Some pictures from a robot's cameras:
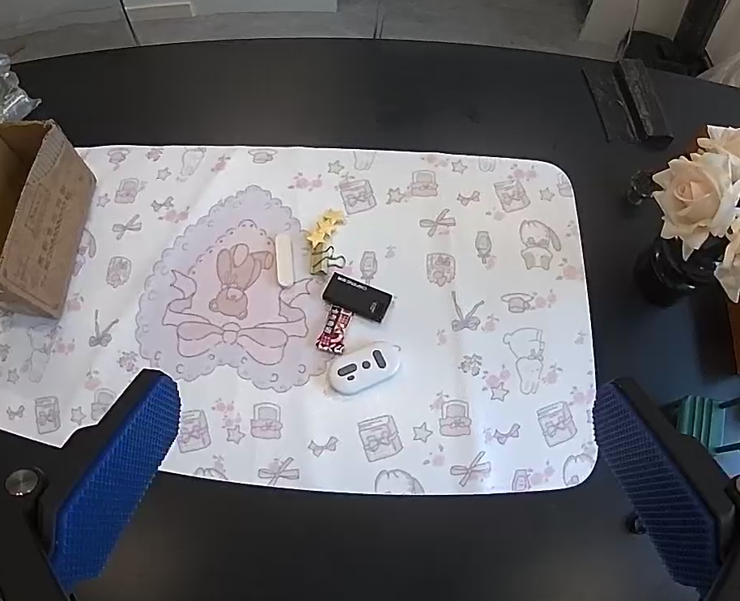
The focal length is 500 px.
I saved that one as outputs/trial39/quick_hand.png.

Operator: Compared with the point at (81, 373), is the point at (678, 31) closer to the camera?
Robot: No.
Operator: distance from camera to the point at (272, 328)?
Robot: That's 20.6 in.
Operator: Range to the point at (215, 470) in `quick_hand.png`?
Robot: The point at (215, 470) in `quick_hand.png` sits about 18.6 in away.
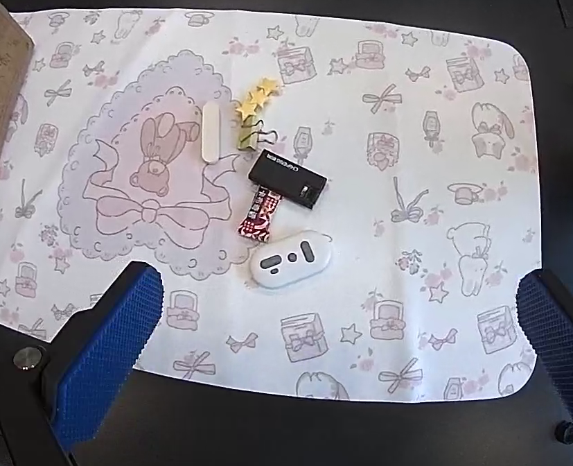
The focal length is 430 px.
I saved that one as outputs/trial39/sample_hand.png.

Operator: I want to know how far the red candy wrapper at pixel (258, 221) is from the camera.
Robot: I'd say 15.4 in.
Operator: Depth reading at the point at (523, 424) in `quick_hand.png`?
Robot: 19.4 in, roughly.
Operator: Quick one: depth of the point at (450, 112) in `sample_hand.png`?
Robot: That's 16.1 in.
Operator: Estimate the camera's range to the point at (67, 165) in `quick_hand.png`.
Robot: Around 19.7 in.
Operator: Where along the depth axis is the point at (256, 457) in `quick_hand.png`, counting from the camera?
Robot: About 18.9 in from the camera.
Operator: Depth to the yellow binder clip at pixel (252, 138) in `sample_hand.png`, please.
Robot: Close to 16.0 in.
